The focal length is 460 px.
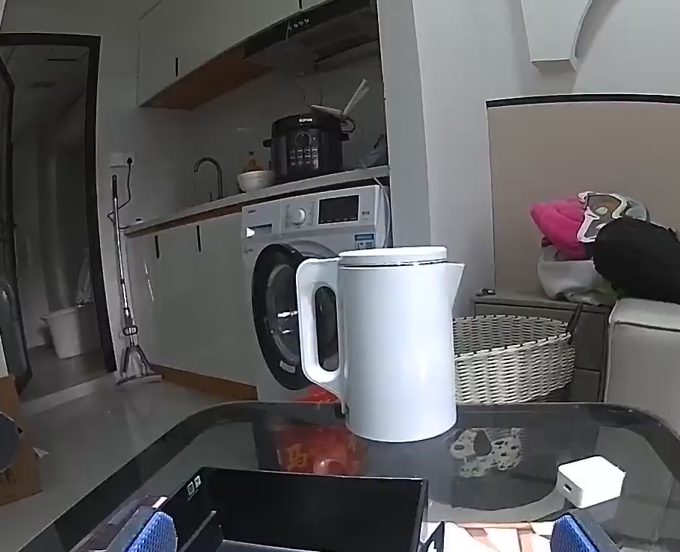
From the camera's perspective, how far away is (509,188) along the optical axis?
1.641 m

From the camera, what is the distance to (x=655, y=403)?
28.08 inches

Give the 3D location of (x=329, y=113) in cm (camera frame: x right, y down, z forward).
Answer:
(-4.5, -62.3, 166.7)

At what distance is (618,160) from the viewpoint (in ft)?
4.511

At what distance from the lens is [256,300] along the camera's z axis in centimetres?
164.4

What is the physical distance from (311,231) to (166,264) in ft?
3.676

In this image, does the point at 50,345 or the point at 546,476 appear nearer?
the point at 546,476

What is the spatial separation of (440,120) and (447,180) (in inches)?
7.56

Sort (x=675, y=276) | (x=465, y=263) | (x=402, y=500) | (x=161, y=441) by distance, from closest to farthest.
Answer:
(x=402, y=500) < (x=161, y=441) < (x=675, y=276) < (x=465, y=263)

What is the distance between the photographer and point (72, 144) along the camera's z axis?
278.4 centimetres

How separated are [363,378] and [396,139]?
3.122 feet

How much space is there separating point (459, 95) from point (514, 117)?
0.293m

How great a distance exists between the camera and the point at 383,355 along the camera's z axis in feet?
1.694

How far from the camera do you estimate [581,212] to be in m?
1.291

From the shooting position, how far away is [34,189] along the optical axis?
2754 mm

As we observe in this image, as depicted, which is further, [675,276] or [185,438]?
[675,276]

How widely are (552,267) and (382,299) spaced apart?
3.136ft

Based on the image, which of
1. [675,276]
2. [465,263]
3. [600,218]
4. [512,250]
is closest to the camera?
[675,276]

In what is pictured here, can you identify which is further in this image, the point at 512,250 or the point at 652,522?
the point at 512,250

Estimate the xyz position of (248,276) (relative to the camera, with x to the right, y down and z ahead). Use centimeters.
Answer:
(-33.8, -0.4, 168.8)

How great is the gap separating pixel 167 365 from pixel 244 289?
0.866m

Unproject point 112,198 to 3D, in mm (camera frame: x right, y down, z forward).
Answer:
(-1320, -519, 2450)

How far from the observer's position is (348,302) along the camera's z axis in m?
0.541
